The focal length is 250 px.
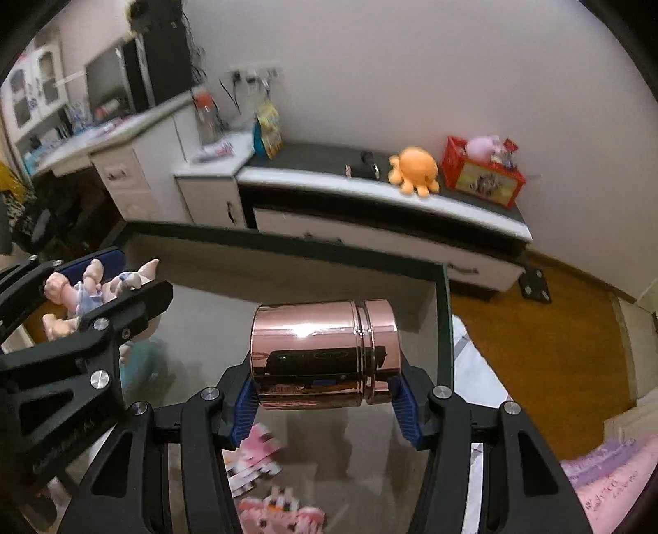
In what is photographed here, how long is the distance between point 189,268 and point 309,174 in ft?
2.482

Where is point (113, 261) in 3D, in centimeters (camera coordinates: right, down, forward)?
(-12.4, -1.2, 11.2)

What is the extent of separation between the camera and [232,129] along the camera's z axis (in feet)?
3.305

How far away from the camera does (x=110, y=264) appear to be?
0.361 ft

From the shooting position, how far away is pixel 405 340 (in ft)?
0.588

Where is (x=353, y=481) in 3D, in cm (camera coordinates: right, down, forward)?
(1.8, 12.4, 12.1)

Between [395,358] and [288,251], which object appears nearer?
[395,358]

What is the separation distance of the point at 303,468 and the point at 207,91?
4.411ft

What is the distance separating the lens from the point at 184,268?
0.207 metres

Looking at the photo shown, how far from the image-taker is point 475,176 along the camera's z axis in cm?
77.6

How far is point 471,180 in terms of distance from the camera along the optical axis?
797mm

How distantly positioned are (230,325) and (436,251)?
88.1 centimetres

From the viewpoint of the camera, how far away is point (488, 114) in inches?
28.00

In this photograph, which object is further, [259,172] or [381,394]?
[259,172]

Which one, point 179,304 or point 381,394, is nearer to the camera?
point 381,394

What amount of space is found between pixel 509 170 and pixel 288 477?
1138mm

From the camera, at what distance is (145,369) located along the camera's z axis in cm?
14.4

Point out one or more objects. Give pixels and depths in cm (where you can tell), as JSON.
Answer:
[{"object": "rose-gold metal canister", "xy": [325, 353], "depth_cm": 8.5}, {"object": "figurine", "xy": [91, 292]}]
